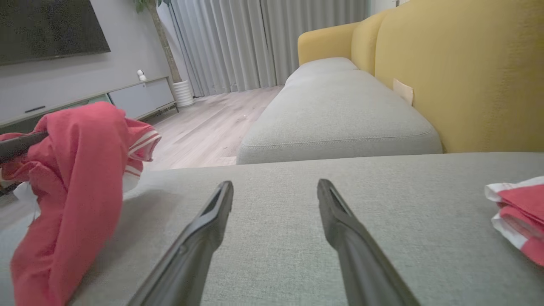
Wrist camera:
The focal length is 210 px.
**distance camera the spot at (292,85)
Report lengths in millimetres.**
Approximately 1198 mm

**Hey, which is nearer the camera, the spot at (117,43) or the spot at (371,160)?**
The spot at (371,160)

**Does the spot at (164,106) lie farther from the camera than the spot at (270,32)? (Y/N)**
N

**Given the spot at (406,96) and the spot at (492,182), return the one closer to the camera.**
The spot at (492,182)

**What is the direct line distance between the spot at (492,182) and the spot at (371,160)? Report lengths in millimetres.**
Approximately 156 mm

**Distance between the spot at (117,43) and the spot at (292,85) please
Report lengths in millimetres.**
Approximately 2546 mm

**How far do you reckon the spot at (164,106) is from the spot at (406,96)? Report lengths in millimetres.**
Approximately 2754 mm

